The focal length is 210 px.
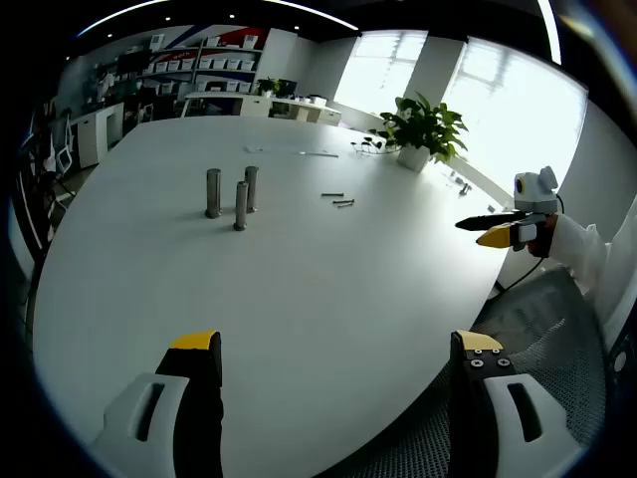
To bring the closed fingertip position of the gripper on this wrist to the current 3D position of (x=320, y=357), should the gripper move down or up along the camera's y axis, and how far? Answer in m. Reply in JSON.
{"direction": "down", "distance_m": 0.041}

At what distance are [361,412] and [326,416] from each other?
3.0cm

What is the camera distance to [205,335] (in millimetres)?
87

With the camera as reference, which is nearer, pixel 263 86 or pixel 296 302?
pixel 296 302

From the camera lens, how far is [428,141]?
2.373 ft

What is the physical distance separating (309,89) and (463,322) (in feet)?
18.733

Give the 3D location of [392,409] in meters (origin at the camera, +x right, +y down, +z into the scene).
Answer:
(0.054, 0.148, 0.138)

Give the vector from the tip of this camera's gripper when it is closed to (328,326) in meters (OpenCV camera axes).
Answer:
(-0.006, 0.021, 0.076)

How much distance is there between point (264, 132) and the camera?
25.87 inches

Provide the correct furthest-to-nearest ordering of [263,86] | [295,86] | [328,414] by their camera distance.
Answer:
[295,86]
[263,86]
[328,414]

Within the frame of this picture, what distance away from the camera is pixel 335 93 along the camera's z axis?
11.763 ft

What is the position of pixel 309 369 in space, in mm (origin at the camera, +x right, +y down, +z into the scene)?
(-19, 106, 152)

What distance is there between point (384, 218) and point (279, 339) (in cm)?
30.2

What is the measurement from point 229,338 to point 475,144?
2.753m

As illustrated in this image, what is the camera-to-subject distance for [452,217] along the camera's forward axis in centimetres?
55.8

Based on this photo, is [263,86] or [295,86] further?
[295,86]

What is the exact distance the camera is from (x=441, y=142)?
74.4 centimetres

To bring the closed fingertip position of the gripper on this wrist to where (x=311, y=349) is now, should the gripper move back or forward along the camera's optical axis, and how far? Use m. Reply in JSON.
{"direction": "forward", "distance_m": 0.053}

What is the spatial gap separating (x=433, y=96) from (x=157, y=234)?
3.077 m

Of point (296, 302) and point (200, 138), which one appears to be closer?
point (296, 302)

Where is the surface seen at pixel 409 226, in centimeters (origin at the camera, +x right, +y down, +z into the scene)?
(15.7, -3.3, 40.6)

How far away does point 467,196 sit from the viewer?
0.929m

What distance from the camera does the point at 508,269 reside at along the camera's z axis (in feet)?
5.672

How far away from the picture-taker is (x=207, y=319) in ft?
0.509

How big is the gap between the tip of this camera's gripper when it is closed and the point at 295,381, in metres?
0.067

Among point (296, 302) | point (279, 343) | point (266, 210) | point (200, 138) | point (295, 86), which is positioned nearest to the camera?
point (279, 343)

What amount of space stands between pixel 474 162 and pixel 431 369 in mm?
2590
